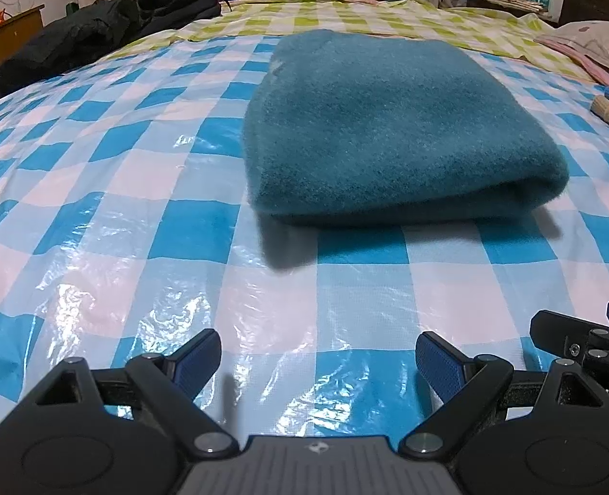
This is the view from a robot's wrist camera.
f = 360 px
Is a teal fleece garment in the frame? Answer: yes
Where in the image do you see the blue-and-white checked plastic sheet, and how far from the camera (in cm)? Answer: 122,216, 23.8 centimetres
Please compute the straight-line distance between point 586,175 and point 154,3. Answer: Around 108.5 centimetres, point to point.
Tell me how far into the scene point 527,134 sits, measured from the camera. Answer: Approximately 19.8 centimetres.
